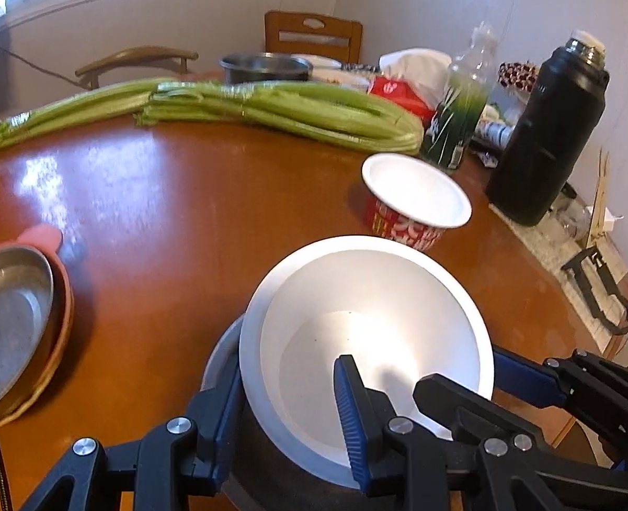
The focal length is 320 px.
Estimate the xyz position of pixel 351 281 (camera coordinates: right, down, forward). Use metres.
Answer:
(0.019, 0.013, 0.160)

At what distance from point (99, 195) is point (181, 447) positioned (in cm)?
30.8

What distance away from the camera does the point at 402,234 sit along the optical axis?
0.27 metres

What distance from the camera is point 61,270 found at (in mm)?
163

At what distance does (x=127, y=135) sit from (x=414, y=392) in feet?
1.49

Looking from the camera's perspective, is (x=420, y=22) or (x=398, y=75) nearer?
(x=398, y=75)

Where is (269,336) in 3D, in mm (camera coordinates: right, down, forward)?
(-18, 33, 126)

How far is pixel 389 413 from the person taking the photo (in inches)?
3.33

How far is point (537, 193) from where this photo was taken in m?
0.36

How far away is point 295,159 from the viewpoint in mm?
379

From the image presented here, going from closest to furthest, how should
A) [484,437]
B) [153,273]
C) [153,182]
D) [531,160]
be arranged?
[484,437], [153,273], [153,182], [531,160]

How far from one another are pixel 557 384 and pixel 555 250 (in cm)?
37.7

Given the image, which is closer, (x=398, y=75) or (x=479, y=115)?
(x=479, y=115)

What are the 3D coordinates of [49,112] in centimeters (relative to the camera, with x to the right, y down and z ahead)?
(-41.5, -24.3, 34.4)

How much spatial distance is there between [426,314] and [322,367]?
0.06m

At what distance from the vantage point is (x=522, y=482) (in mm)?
50

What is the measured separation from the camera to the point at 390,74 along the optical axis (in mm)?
451

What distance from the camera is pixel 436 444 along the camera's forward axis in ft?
0.22

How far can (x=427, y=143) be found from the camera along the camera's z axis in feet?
1.37

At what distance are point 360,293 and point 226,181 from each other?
8.69 inches

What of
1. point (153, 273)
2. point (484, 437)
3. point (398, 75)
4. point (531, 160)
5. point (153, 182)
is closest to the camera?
point (484, 437)

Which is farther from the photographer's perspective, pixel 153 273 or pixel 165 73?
pixel 165 73

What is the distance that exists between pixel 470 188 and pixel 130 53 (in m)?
1.24
